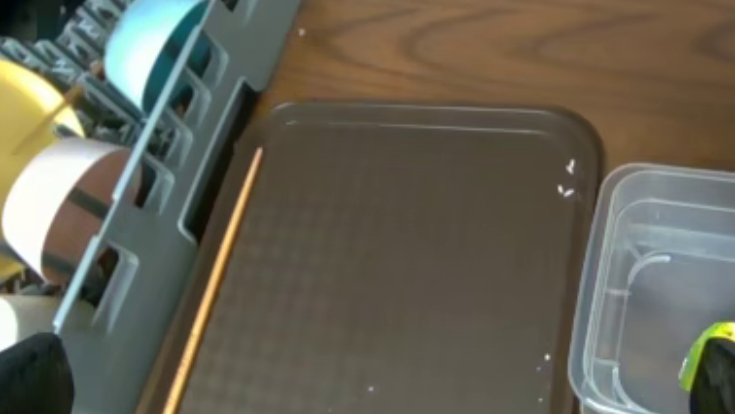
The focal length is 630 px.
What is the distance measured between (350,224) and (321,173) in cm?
5.6

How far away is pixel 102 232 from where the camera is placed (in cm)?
44.9

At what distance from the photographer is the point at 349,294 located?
1.558 ft

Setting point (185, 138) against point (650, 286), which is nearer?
point (650, 286)

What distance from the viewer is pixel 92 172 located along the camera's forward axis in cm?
45.9

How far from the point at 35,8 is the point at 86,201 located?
5.40 inches

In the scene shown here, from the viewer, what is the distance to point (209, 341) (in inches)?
19.54

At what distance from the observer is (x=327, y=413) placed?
445mm

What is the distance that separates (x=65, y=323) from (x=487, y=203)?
0.306 m

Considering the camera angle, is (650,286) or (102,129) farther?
(102,129)

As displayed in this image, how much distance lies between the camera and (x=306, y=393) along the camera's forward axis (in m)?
0.455

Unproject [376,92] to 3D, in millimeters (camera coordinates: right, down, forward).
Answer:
(8, -101, 545)

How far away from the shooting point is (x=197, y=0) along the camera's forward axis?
1.654 ft

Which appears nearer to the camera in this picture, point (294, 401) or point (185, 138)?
point (294, 401)

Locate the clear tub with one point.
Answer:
(671, 321)

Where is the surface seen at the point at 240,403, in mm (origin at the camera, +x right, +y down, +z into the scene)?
(-92, 141, 469)

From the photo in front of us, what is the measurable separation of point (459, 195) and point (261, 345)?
18.6 cm

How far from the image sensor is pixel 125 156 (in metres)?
0.476
